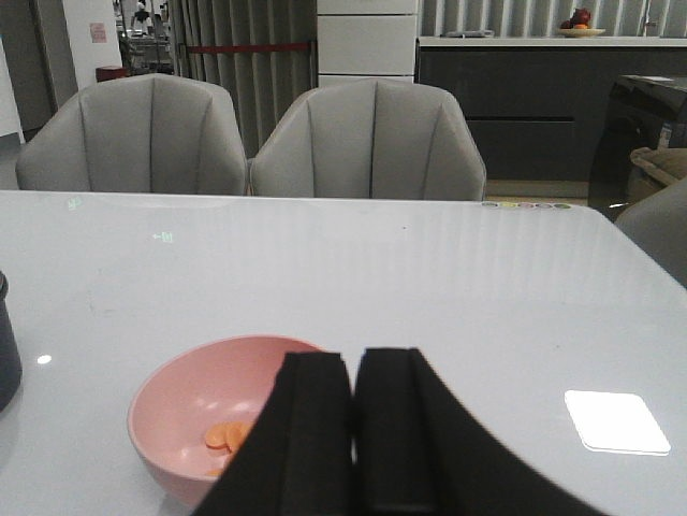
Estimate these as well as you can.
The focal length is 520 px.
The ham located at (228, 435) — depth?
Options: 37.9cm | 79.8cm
37.9cm
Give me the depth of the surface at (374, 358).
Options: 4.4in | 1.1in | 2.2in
4.4in
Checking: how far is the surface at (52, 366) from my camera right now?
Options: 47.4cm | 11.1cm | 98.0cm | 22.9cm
47.4cm
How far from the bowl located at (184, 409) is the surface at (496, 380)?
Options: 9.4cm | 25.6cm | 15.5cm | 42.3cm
25.6cm
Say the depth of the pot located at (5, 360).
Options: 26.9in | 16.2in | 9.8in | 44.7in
16.2in
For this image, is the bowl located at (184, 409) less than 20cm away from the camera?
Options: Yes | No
No
